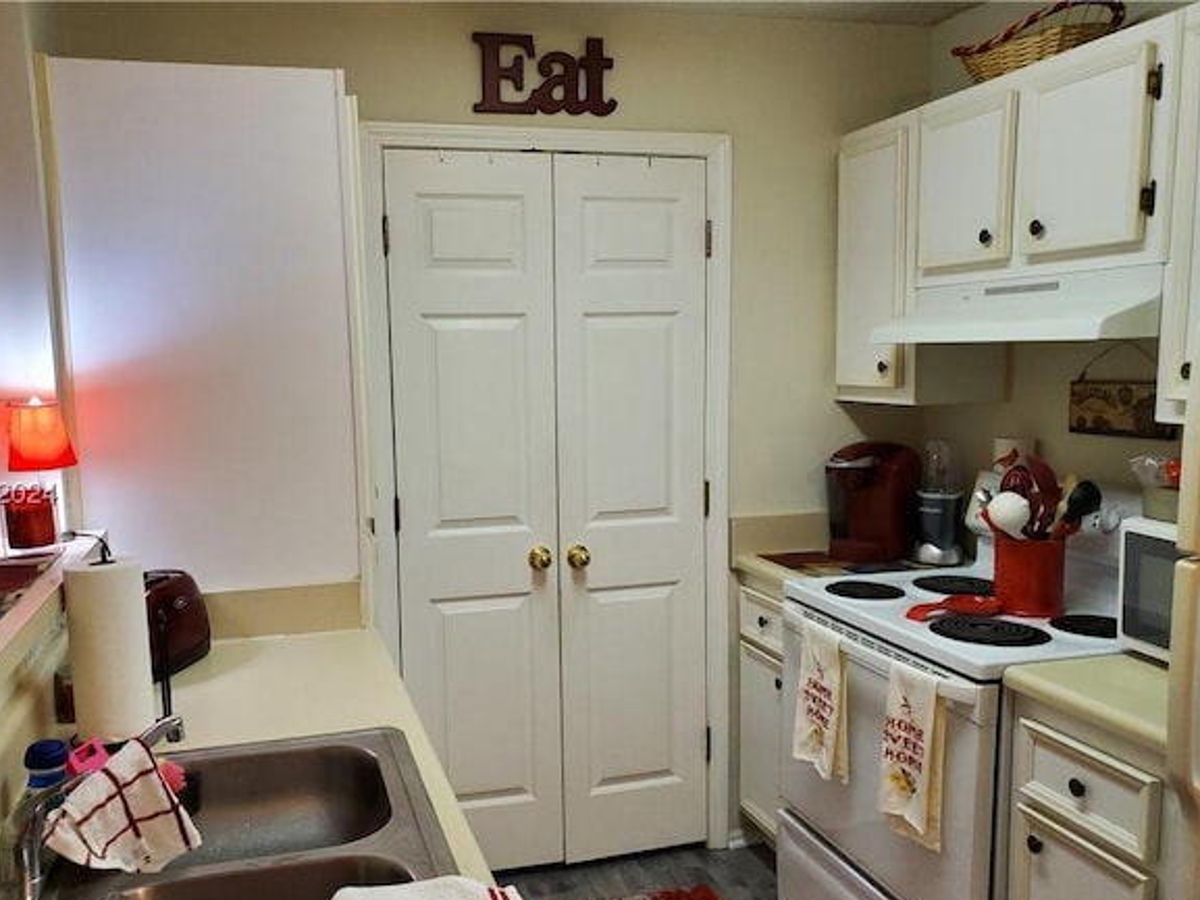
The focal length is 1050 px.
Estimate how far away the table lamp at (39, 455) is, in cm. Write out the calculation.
Edge pixels: (43, 399), (38, 549)
Actual size ~ 27.1 cm
Size in pixels = sqrt((43 - 38)**2 + (549 - 399)**2) = 150 px
Distance from the camera = focal length * actual size / size in pixels = 1050 * 27.1 / 150 = 189.7 cm
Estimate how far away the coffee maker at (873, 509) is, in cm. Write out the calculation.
Edge pixels: (871, 440), (871, 564)
Actual size ~ 36.9 cm
Size in pixels = 564 - 440 = 124 px
Distance from the camera = focal length * actual size / size in pixels = 1050 * 36.9 / 124 = 312.5 cm
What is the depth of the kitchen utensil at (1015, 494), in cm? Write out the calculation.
Edge pixels: (1016, 463), (1016, 536)
Actual size ~ 17.3 cm
Size in pixels = 536 - 463 = 73 px
Distance from the camera = focal length * actual size / size in pixels = 1050 * 17.3 / 73 = 248.8 cm
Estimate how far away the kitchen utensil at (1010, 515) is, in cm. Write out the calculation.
Edge pixels: (1011, 491), (1011, 537)
Actual size ~ 10.7 cm
Size in pixels = 537 - 491 = 46 px
Distance from the camera = focal length * actual size / size in pixels = 1050 * 10.7 / 46 = 244.2 cm
